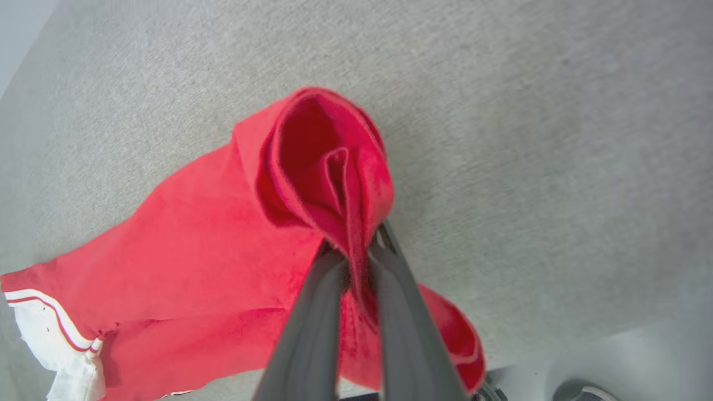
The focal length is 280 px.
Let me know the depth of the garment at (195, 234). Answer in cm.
Around 18.0 cm.
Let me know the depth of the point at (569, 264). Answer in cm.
Around 13.0 cm.
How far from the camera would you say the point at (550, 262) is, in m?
Around 0.133 m.
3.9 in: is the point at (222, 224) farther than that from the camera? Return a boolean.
True
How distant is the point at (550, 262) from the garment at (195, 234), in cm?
Around 20.7 cm.
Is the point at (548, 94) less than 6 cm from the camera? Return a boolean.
False
